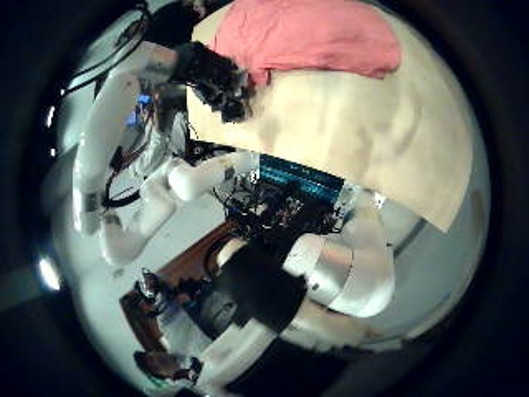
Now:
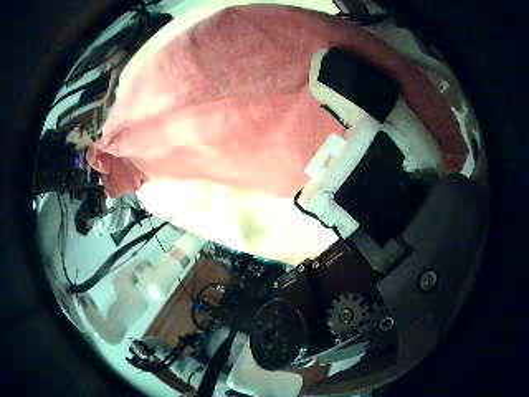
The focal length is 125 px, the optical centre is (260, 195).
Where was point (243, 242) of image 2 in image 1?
[303, 144]
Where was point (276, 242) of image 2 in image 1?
[340, 139]
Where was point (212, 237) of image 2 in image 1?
[268, 145]
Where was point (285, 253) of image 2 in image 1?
[346, 157]
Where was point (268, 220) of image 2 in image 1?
[335, 111]
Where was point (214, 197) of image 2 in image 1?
[286, 93]
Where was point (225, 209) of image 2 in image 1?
[295, 103]
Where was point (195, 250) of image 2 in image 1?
[243, 166]
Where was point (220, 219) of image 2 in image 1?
[286, 116]
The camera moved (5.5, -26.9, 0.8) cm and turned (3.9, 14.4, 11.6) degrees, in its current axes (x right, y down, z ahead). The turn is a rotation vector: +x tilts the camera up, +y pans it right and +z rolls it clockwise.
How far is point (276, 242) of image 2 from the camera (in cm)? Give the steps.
Match in image 1: (340, 139)
Lens distortion: too large to triangulate
Depth by eye ≈ 30.0 cm
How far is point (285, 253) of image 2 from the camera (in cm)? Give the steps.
Match in image 1: (346, 157)
Lens distortion: too large to triangulate
Depth by eye ≈ 31.4 cm
